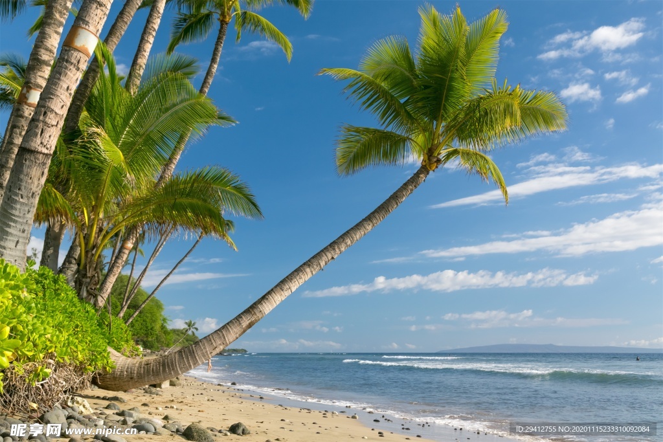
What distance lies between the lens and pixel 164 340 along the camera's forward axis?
1825 inches

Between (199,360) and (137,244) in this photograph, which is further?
(137,244)

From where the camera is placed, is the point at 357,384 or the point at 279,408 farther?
the point at 357,384

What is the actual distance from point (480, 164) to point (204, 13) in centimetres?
1012

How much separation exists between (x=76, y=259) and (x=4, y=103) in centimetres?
1183

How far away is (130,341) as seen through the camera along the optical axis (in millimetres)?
11719

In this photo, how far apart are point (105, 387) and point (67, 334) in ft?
8.31

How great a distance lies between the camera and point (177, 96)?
8.40 meters

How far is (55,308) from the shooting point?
19.7 feet

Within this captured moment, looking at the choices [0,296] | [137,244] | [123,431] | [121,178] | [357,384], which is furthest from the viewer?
[357,384]

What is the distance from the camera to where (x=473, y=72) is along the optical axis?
30.6ft

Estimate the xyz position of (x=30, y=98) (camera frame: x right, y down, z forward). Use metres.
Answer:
(-3.73, -1.52, 6.01)

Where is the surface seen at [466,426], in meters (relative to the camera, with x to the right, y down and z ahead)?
(3.27, 4.99, 11.76)

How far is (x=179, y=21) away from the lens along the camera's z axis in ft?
51.9

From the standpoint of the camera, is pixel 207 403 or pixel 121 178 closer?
pixel 121 178

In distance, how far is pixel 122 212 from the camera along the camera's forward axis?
886 cm

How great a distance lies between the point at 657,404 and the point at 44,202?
19745mm

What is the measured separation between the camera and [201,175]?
30.2ft

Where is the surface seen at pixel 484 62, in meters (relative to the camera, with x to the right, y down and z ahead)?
(2.94, -3.04, 9.30)

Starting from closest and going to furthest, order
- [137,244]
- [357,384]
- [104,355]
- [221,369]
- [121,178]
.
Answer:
[104,355]
[121,178]
[137,244]
[357,384]
[221,369]

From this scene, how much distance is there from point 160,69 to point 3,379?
237 inches

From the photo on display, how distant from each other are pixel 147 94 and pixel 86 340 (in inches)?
166

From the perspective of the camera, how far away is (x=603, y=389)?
75.1ft
